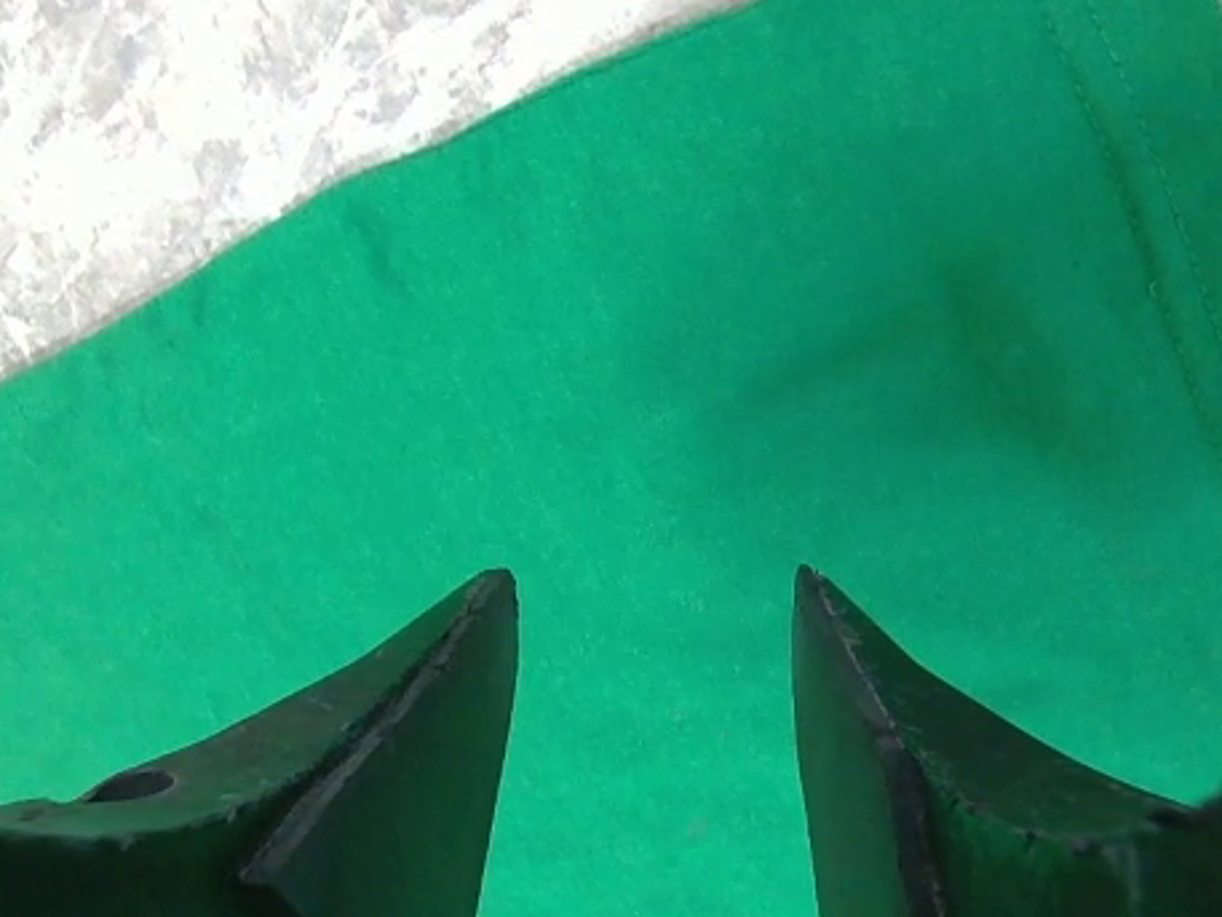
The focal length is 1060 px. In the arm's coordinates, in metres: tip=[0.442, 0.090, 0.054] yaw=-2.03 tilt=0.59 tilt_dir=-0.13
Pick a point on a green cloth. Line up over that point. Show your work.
Green cloth: at (899, 279)
Going straight down, the gripper lands at: (706, 502)
Gap right in the image ~ 0.031 m
Gap up in the image ~ 0.040 m
Image right, in the arm's axes = (cos(yaw), sin(yaw)) = (cos(-2.03), sin(-2.03)) = (-0.443, -0.896)
Image up, in the arm's axes = (-sin(yaw), cos(yaw)) = (0.896, -0.443)
Move = gap right * image right + gap up * image up = 0.031 * (-0.443, -0.896) + 0.040 * (0.896, -0.443) = (0.022, -0.045) m
New position = tip + move = (0.442, 0.090) + (0.022, -0.045) = (0.464, 0.045) m
Length of the move = sqrt(0.022**2 + (-0.045)**2) = 0.050 m
Lined up to begin with (within 0.02 m)? 0.050 >= 0.02, so no
